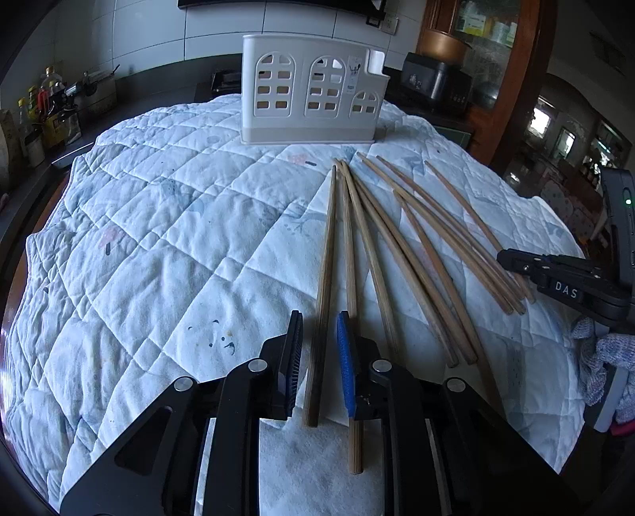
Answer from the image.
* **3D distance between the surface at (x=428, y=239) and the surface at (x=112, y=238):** 28 centimetres
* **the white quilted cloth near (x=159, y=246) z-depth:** 16 centimetres
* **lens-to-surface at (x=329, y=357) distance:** 12 centimetres
